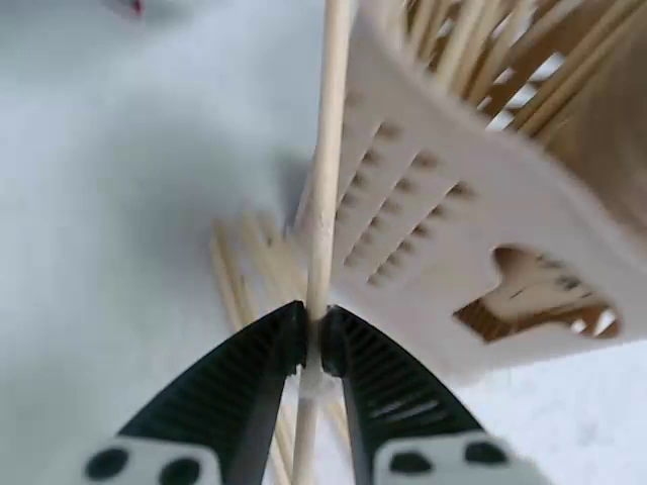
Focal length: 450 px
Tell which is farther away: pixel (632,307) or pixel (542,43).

Pixel (542,43).

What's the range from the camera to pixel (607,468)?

25.7 cm.

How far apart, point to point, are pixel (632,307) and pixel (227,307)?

17.9 cm.

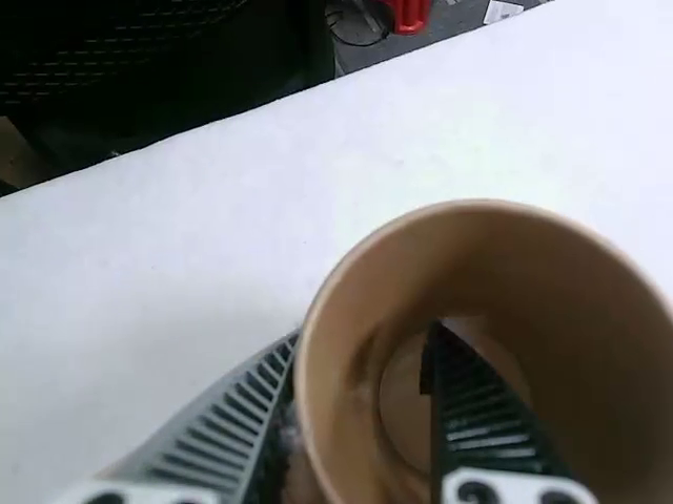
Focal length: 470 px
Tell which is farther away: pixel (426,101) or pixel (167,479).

Pixel (426,101).

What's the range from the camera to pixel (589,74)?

32.1 cm.

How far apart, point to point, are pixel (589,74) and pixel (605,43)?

3.0 cm.

